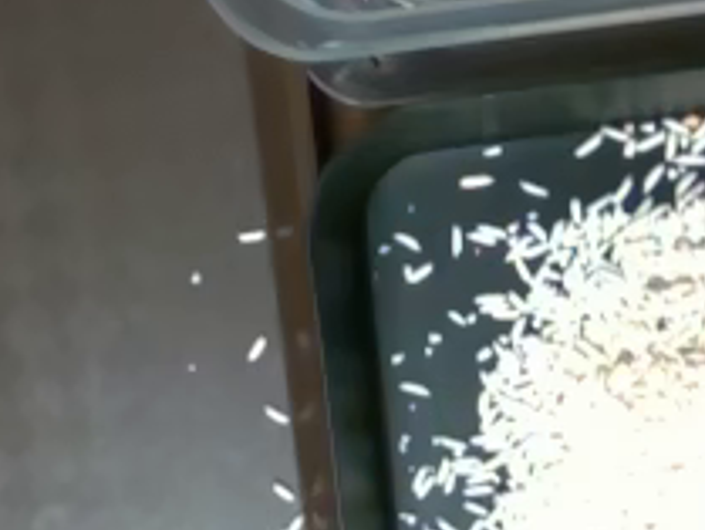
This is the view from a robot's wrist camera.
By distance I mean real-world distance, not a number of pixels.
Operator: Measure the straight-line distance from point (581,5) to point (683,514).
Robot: Between point (581,5) and point (683,514), the distance is 14 centimetres.
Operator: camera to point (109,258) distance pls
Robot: Along the camera's viewing axis, point (109,258) is 27 centimetres out.
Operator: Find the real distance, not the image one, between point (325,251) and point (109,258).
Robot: Point (109,258) lies at a distance from point (325,251) of about 5 centimetres.
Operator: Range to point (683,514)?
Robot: The distance between the lens and point (683,514) is 26 centimetres.
